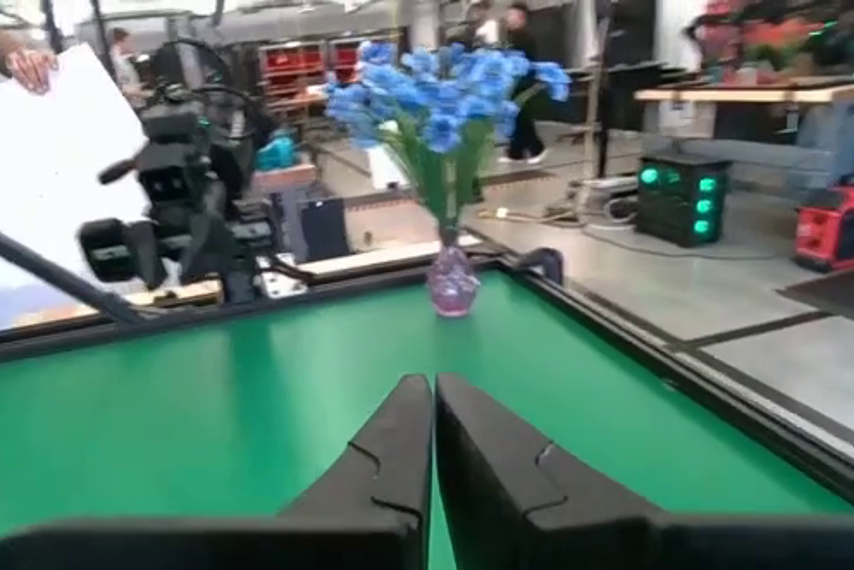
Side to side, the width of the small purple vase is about 6.2 cm.
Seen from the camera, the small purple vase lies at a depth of 66.1 cm.
